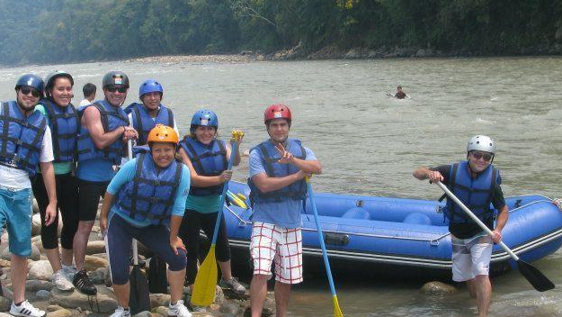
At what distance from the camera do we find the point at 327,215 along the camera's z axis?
7611 mm

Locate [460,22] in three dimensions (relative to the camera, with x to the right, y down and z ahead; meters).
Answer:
(10.03, -7.55, 42.76)

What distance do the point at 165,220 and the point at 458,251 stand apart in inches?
93.2

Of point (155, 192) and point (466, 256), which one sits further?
point (466, 256)

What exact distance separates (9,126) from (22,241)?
73cm

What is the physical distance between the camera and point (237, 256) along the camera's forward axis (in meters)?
6.83

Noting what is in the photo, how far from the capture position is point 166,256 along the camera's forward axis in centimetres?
502

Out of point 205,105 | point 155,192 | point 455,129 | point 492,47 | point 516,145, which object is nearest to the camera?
point 155,192

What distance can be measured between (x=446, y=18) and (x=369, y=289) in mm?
37617

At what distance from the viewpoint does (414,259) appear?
6501 millimetres

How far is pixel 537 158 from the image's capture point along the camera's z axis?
12.0 meters

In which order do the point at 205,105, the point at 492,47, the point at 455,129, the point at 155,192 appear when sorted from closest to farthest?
the point at 155,192 < the point at 455,129 < the point at 205,105 < the point at 492,47

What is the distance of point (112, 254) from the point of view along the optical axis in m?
4.91

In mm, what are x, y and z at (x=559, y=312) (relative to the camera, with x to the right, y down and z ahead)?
(2127, 1171, 5841)

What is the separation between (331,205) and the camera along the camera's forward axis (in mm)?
7680

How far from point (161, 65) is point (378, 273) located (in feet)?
194

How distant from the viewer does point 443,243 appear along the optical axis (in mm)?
6463

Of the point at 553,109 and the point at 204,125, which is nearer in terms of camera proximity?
the point at 204,125

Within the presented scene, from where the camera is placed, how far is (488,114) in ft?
56.7

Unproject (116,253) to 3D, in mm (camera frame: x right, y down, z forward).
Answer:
(-1073, 619, 4914)

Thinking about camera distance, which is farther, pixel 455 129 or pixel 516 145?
pixel 455 129

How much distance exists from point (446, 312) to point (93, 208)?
2.84 m

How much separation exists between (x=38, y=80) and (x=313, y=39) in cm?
5392
